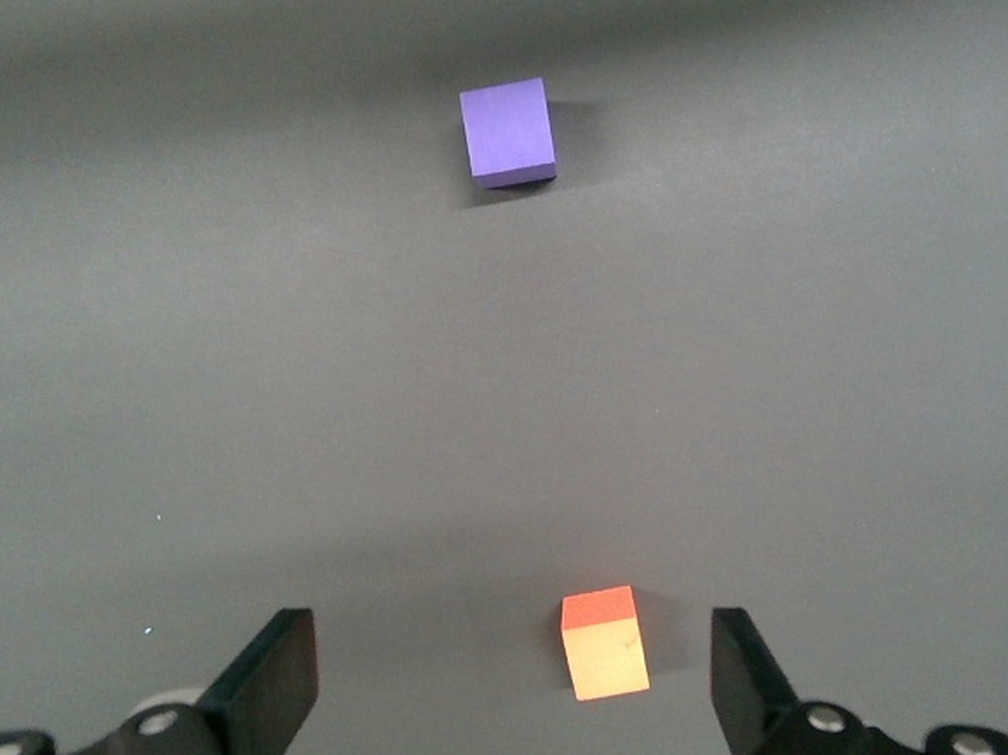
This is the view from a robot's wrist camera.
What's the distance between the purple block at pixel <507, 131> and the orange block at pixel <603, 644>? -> 40.5 cm.
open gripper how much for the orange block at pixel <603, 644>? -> 6.3 cm.
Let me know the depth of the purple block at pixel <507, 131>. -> 49.4 cm.
